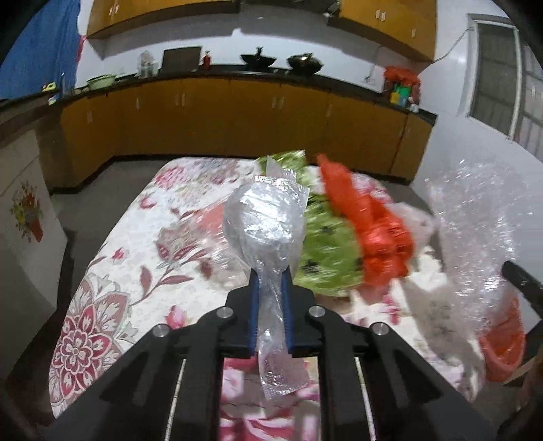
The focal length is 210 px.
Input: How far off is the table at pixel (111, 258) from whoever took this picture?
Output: About 213 mm.
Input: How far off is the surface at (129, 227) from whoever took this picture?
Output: About 265 mm.
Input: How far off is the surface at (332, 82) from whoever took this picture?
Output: About 1686 mm.
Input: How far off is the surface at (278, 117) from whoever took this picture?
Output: About 1461 mm.
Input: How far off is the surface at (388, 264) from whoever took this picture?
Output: About 209 mm.
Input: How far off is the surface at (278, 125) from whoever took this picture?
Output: About 1500 mm.
